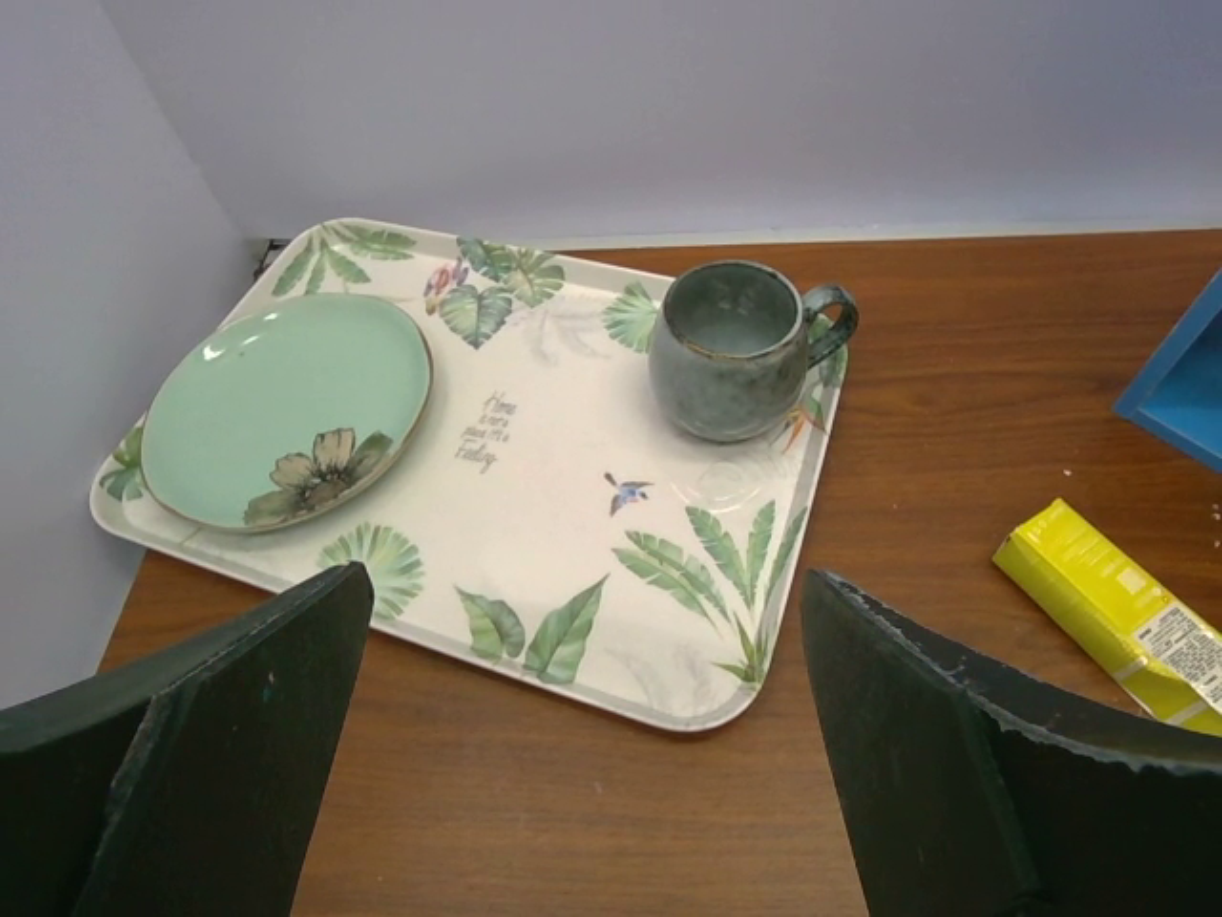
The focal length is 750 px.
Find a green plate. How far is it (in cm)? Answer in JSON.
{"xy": [294, 405], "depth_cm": 50.7}
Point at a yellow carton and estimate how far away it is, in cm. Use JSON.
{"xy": [1135, 629], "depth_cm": 36.9}
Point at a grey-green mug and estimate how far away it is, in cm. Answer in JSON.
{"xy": [757, 354], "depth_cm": 40.3}
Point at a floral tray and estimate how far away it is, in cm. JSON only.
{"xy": [596, 554], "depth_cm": 44.0}
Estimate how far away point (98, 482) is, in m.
0.48
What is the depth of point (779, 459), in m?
0.47
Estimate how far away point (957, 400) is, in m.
0.49
